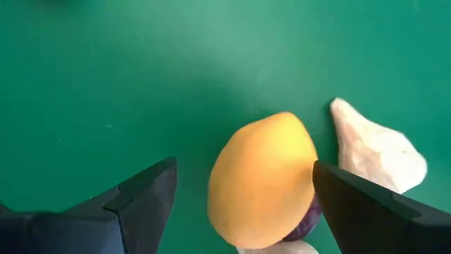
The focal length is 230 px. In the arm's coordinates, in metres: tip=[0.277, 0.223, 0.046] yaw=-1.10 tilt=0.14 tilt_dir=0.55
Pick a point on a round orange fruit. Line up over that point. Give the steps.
Round orange fruit: at (262, 180)
Where the gripper would land: (249, 166)
Gap right in the picture ≈ 0.006 m
Gap up in the picture ≈ -0.005 m
Picture right, in the arm's axes = (cos(yaw), sin(yaw)) = (cos(-1.10), sin(-1.10)) = (0.454, -0.891)
Picture up, in the arm's axes = (-sin(yaw), cos(yaw)) = (0.891, 0.454)
Move = gap right × picture right + gap up × picture up = 0.006 × (0.454, -0.891) + (-0.005) × (0.891, 0.454) = (-0.002, -0.008) m
New position = tip + move = (0.277, 0.223) + (-0.002, -0.008) = (0.275, 0.215) m
Distance to move = √((-0.002)² + (-0.008)²) = 0.008 m
Lined up to begin with (within 0.02 m)? 0.008 < 0.02, so yes
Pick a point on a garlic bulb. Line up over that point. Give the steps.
Garlic bulb: at (377, 152)
Where the gripper would land: (249, 166)
Gap right in the picture ≈ 0.073 m
Gap up in the picture ≈ 0.001 m
Picture right, in the arm's axes = (cos(yaw), sin(yaw)) = (cos(-1.10), sin(-1.10)) = (0.454, -0.891)
Picture up, in the arm's axes = (-sin(yaw), cos(yaw)) = (0.891, 0.454)
Move = gap right × picture right + gap up × picture up = 0.073 × (0.454, -0.891) + 0.001 × (0.891, 0.454) = (0.034, -0.065) m
New position = tip + move = (0.277, 0.223) + (0.034, -0.065) = (0.311, 0.158) m
Distance to move = √(0.034² + (-0.065)²) = 0.073 m
Lined up to begin with (within 0.02 m)? 0.073 ≥ 0.02, so no
